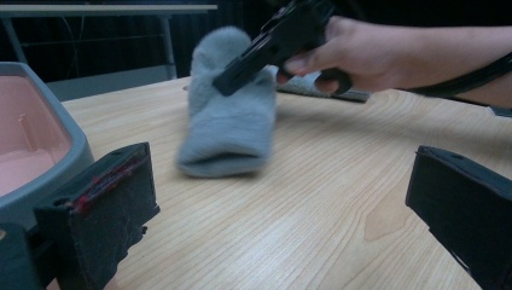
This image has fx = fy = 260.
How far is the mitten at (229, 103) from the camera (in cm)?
28.3
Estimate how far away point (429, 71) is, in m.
0.25
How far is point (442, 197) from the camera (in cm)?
7.7
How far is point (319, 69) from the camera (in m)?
0.27
